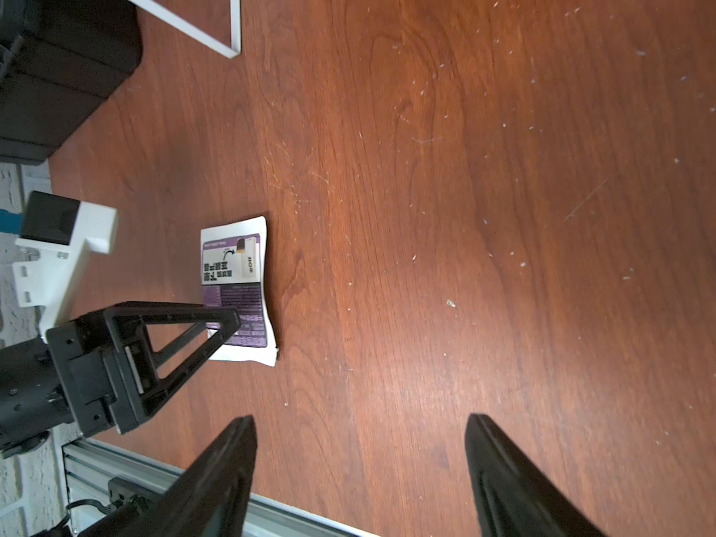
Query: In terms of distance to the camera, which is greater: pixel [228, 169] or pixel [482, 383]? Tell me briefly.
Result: Pixel [228, 169] is farther.
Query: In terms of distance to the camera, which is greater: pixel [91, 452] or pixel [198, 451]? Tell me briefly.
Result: Pixel [91, 452] is farther.
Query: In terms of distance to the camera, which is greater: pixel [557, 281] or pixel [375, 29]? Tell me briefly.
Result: Pixel [375, 29] is farther.
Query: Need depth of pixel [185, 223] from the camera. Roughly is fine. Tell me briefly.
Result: 321 mm from the camera.
